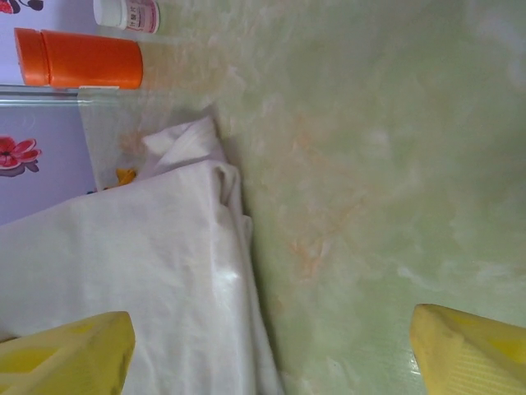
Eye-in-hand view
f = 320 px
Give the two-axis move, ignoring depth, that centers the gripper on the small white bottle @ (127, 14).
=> left by 124 millimeters; up by 102 millimeters
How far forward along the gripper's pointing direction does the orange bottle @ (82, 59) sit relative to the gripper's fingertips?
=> 273 millimeters
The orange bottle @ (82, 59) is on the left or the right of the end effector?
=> left
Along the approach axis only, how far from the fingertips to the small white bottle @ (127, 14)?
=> 254 millimeters
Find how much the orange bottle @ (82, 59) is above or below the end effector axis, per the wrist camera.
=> up by 65 millimeters
